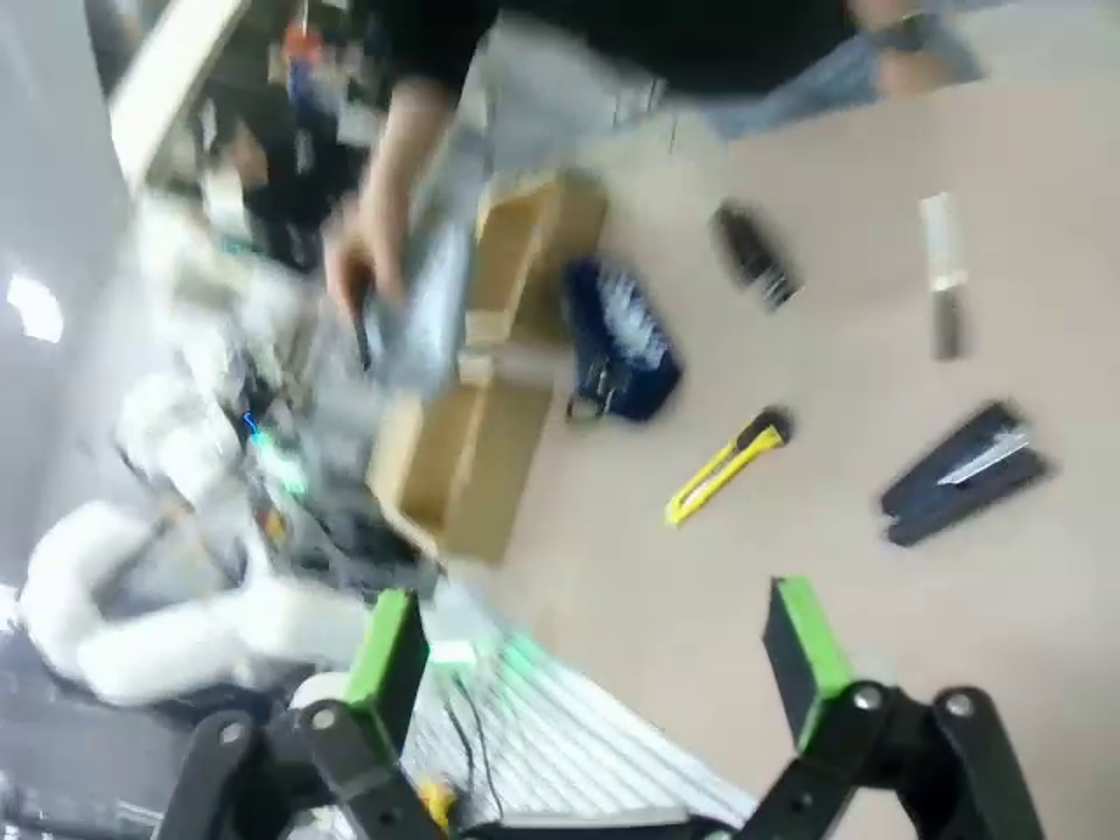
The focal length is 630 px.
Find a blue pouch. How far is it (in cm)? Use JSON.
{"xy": [627, 368], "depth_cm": 57.3}
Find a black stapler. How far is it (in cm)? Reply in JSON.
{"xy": [986, 462], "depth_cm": 32.3}
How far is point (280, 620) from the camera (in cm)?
80.3
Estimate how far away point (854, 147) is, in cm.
48.0
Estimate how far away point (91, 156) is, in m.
3.062
